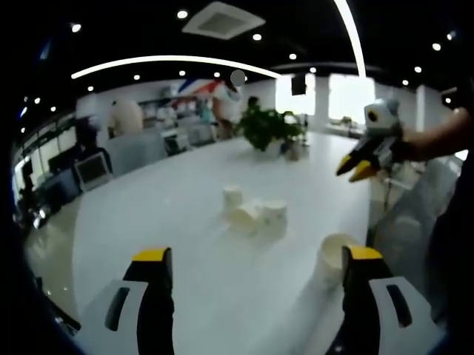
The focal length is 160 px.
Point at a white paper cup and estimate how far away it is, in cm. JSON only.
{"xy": [232, 192], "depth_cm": 40.0}
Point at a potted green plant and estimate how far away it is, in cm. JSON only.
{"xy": [262, 127], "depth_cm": 75.5}
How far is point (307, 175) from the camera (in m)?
0.677
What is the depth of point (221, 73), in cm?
485.5
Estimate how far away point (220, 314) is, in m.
0.189
